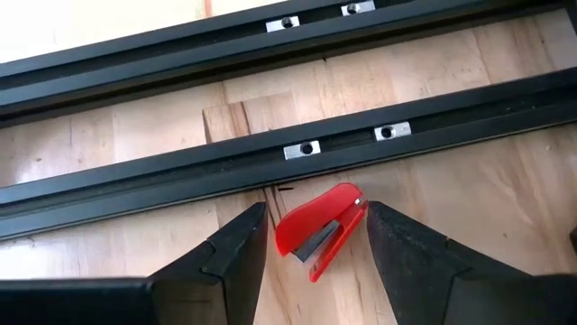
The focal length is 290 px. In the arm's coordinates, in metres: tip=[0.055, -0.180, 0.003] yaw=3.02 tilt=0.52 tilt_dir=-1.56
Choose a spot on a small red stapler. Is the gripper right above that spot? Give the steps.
Small red stapler: at (321, 229)
Where the gripper would land: (322, 212)
Offset right in the image ~ 0.000 m
Offset up in the image ~ -0.006 m
Image right, in the arm's axes = (cos(yaw), sin(yaw)) = (cos(3.02), sin(3.02)) = (-0.993, 0.121)
Image up, in the arm's axes = (-sin(yaw), cos(yaw)) = (-0.121, -0.993)
Move = offset right * image right + offset up * image up = 0.000 * (-0.993, 0.121) + (-0.006) * (-0.121, -0.993) = (0.001, 0.006) m
New position = tip + move = (0.055, -0.180) + (0.001, 0.006) = (0.056, -0.174) m
Length of the move = sqrt(0.001**2 + 0.006**2) = 0.006 m
Lined up (within 0.02 m)? 0.006 < 0.02, so yes
